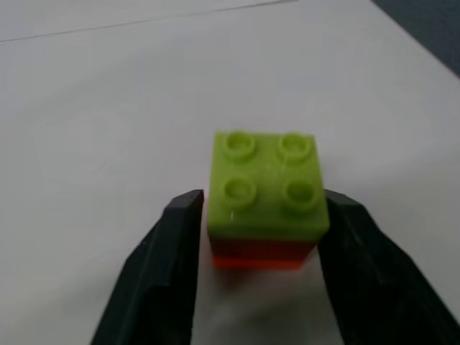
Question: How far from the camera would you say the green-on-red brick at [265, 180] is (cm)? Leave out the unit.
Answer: 7.9

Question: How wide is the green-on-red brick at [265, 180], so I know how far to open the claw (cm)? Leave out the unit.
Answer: 3.2

